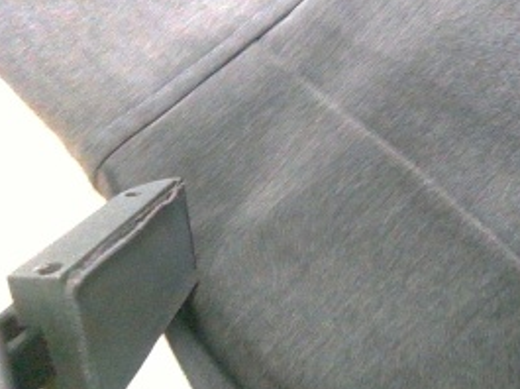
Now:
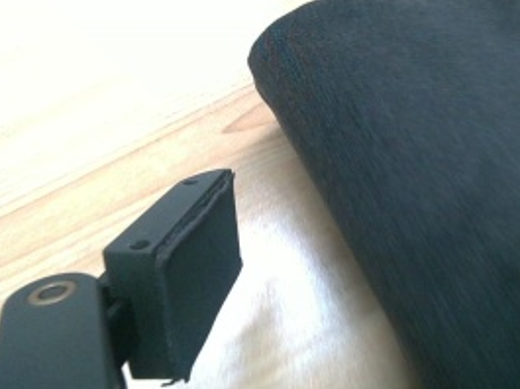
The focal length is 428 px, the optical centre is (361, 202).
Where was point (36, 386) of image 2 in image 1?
on the gripper
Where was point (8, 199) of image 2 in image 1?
out of view
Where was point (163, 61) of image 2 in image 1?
out of view
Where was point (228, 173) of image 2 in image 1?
on the gripper
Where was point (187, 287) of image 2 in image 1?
on the gripper
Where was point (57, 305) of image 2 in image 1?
on the gripper
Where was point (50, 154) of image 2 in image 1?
out of view
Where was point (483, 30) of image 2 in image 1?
out of view
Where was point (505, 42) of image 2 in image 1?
out of view
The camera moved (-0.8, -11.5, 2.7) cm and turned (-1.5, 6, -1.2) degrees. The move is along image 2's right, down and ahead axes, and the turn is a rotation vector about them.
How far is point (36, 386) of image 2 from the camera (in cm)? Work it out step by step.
Match in image 1: it moves with the camera, so can't triangulate
Depth by eye ≈ 5.0 cm
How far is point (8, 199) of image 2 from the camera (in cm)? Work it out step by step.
Match in image 1: out of view, so can't triangulate
Depth by eye ≈ 14.3 cm
